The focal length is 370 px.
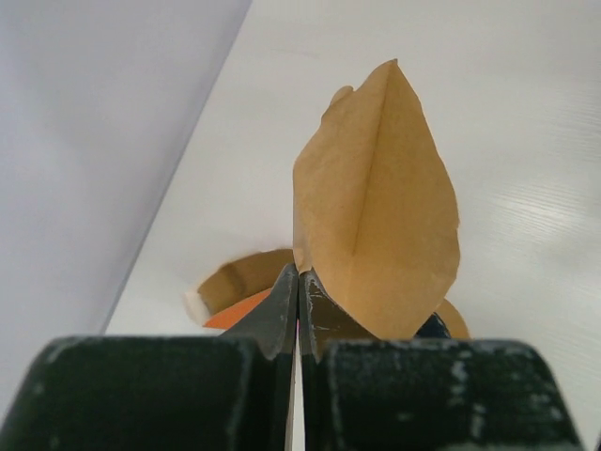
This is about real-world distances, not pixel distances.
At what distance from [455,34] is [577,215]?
0.995ft

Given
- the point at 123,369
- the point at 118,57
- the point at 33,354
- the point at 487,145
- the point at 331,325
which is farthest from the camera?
the point at 33,354

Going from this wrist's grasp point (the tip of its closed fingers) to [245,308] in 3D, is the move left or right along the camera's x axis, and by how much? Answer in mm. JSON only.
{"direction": "left", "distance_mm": 70}

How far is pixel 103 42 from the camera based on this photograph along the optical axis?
52.8 cm

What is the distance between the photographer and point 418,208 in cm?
14.9

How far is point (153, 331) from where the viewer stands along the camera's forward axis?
2.084ft

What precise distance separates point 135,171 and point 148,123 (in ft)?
0.28

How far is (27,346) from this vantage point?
59.6 cm

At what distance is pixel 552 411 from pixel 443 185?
120 millimetres

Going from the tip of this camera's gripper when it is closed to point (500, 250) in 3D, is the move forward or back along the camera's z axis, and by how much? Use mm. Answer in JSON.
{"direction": "forward", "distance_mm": 295}

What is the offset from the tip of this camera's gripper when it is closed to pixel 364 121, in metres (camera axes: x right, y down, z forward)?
(0.027, -0.061, 0.001)

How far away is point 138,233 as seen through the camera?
69.2 centimetres

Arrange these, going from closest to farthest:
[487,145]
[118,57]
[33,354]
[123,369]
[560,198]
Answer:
[123,369], [560,198], [487,145], [118,57], [33,354]

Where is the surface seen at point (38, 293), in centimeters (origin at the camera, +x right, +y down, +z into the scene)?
(-42.3, 10.4, 58.0)

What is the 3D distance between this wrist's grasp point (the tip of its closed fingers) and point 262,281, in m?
0.33

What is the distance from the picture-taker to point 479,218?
18.19 inches

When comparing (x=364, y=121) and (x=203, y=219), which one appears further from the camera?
(x=203, y=219)

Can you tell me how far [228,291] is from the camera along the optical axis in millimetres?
461

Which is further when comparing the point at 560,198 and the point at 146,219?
the point at 146,219

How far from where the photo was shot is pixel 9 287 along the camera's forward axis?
1.774 feet

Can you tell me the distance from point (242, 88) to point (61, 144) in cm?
31.2

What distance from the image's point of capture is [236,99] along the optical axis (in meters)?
0.68

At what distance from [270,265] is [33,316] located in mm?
415

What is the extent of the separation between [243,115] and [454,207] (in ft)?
1.90

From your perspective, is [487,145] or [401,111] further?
[487,145]

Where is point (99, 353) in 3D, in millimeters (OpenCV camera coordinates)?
(-19, 12, 34)

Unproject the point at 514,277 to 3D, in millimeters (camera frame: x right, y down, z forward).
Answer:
(249, 58, 432)
